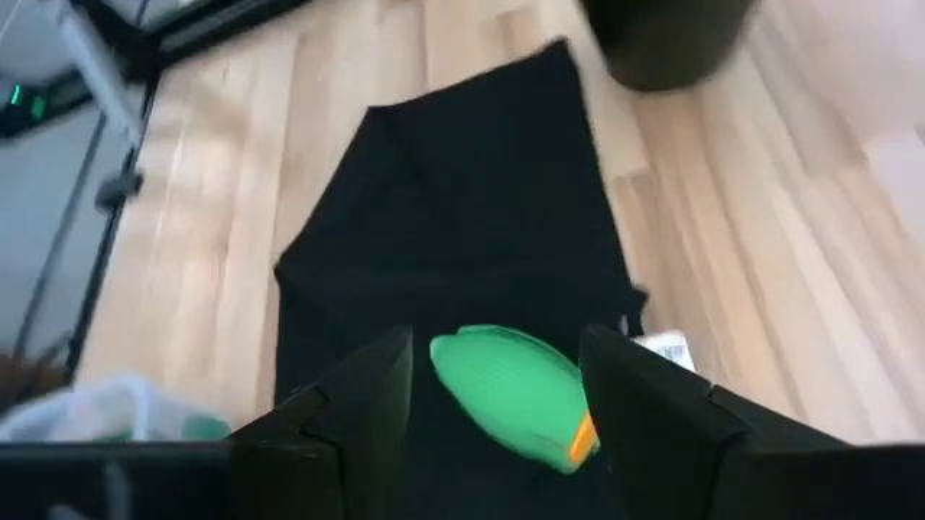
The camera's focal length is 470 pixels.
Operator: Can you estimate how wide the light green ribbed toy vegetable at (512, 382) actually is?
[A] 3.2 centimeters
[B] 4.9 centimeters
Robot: [B] 4.9 centimeters
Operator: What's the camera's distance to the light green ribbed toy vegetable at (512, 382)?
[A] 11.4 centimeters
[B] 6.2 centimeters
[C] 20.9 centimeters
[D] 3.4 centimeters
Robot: [C] 20.9 centimeters
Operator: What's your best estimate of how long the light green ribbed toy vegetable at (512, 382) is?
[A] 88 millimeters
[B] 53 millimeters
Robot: [A] 88 millimeters
